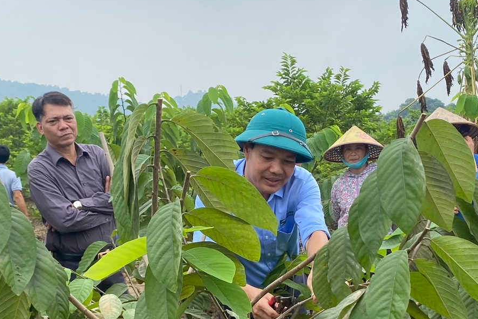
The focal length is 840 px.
[request] How far off is the man wearing teal bucket hat at (282, 197) from whoever took this picture, in m? Roughly is fine. Leave out the unit.
[reply] 3.2
[request] Please work out how wide the man wearing teal bucket hat at (282, 197) is. In m, please. Roughly is fine. Leave out the unit.
[reply] 0.5
